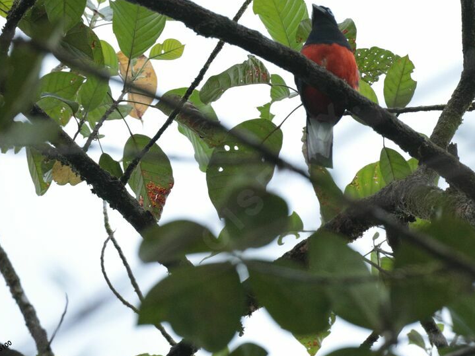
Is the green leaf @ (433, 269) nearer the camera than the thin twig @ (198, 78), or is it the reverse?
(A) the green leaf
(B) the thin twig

A

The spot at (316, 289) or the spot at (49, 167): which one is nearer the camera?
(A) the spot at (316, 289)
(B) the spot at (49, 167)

A

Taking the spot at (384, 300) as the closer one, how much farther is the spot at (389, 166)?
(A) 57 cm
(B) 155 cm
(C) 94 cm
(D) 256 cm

C

